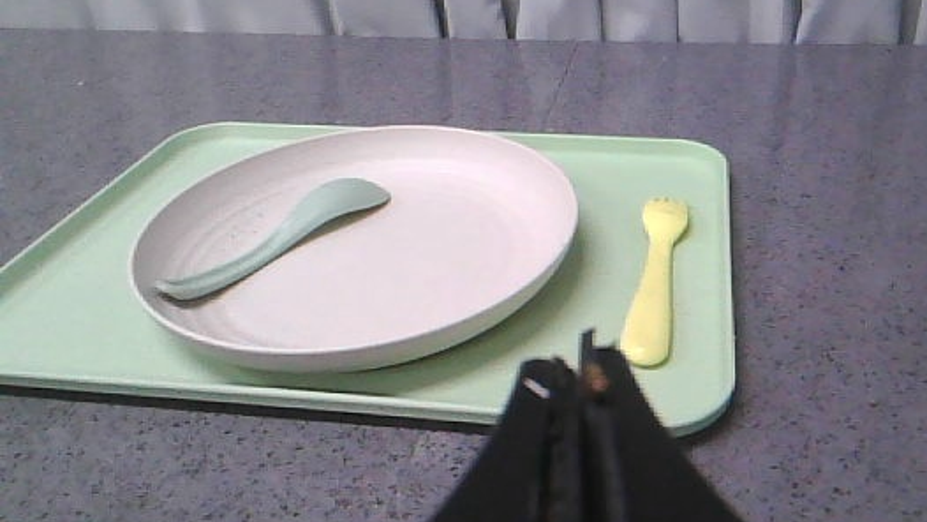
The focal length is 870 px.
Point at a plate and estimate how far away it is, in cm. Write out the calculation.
Pixel: (420, 274)
Opposite edges: (137, 294), (577, 206)
Span in pixels = sqrt((577 - 137)^2 + (294 - 206)^2) = 449 px
Real span: about 21.4 cm
Distance from the camera = focal length * real span / span in pixels = 870 * 21.4 / 449 = 41.5 cm
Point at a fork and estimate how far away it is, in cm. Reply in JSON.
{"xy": [647, 332], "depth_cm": 39.8}
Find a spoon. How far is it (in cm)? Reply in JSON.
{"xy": [339, 196], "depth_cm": 50.0}
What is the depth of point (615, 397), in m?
0.098
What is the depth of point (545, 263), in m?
0.408
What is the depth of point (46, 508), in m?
0.328
